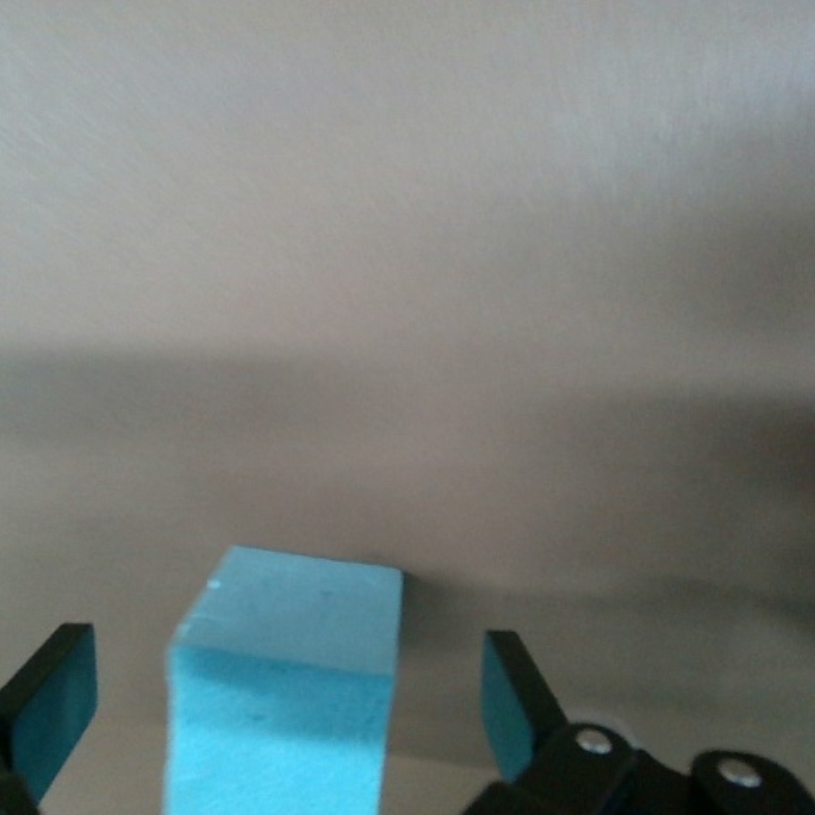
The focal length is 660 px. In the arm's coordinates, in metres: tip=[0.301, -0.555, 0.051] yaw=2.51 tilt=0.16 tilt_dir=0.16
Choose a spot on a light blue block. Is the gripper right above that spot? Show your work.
Light blue block: at (286, 676)
Going straight down, the gripper lands at: (297, 639)
Offset right in the image ≈ -0.001 m
Offset up in the image ≈ -0.005 m
Image right, in the arm's axes = (cos(yaw), sin(yaw)) = (cos(2.51), sin(2.51)) = (-0.807, 0.590)
Image up, in the arm's axes = (-sin(yaw), cos(yaw)) = (-0.590, -0.807)
Move = offset right · image right + offset up · image up = -0.001 · (-0.807, 0.590) + (-0.005) · (-0.590, -0.807) = (0.004, 0.003) m
Goal = tip + move = (0.301, -0.555) + (0.004, 0.003) = (0.305, -0.552) m
Distance to move = √(0.004² + 0.003²) = 0.005 m
Lined up (within 0.02 m)? 0.005 < 0.02, so yes
